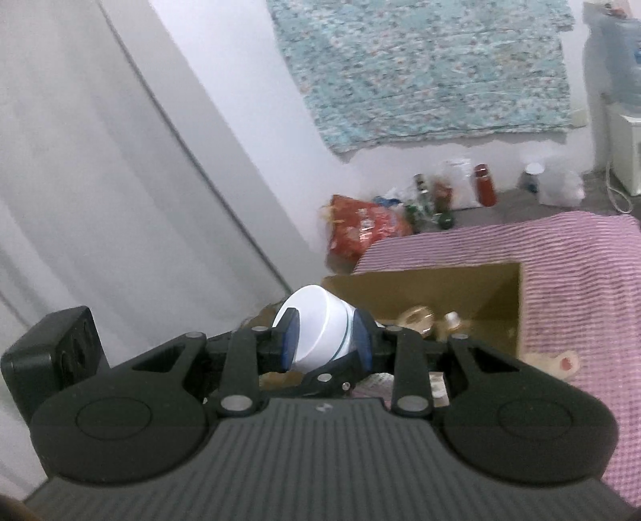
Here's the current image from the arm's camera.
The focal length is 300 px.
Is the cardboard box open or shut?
The cardboard box is open.
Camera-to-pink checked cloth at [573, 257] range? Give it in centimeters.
about 40.4 cm
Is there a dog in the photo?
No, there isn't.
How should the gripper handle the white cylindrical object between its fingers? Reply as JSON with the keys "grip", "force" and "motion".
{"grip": "hold it by its sides with both fingers", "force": "gentle but firm enough to stop it slipping", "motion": "move slowly and keep it clear of nearby edges"}
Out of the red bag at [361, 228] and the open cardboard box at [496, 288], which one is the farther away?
the red bag
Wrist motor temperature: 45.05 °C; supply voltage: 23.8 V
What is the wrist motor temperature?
45.05 °C
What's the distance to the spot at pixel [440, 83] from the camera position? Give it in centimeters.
about 105.7 cm
